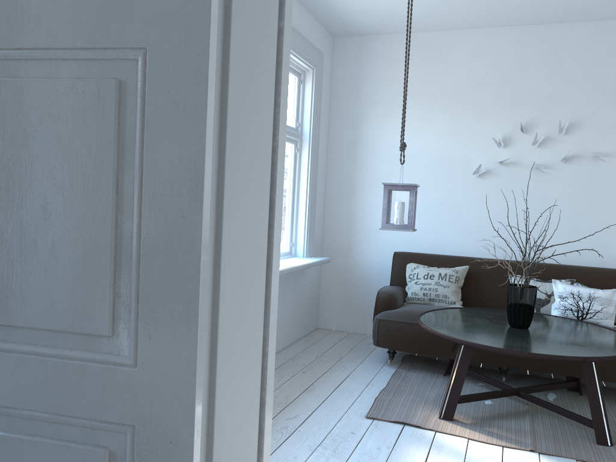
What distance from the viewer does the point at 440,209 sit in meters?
4.80

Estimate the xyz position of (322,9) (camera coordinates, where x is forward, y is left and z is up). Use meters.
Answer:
(4.39, -0.12, 1.90)

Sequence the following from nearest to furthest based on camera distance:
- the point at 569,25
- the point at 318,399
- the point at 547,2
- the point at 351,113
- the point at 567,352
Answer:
the point at 567,352 → the point at 318,399 → the point at 547,2 → the point at 569,25 → the point at 351,113

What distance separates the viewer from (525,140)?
14.8 ft

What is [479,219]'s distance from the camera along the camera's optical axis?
185 inches

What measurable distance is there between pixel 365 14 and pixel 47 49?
3.86m

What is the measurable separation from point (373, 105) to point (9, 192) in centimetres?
425

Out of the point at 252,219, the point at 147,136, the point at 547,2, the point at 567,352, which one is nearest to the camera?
the point at 147,136

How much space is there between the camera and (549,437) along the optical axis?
9.67 ft

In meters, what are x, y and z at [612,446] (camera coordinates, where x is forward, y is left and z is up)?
(2.86, -1.63, -1.10)

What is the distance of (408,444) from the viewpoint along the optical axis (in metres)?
2.77

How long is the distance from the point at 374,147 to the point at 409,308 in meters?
1.64

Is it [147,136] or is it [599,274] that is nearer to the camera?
[147,136]

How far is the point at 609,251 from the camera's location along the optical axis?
4347 millimetres

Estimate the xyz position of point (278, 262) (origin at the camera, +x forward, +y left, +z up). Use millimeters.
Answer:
(1327, 74, -54)

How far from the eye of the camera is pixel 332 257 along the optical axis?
5.18 metres

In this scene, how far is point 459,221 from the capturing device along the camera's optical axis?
15.6 ft

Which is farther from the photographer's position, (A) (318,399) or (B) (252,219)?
(A) (318,399)

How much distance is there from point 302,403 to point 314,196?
2024 millimetres

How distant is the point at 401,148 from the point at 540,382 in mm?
1992

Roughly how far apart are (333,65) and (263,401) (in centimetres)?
430

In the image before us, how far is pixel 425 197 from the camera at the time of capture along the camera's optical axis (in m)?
4.84

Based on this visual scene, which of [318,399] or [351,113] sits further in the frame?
[351,113]
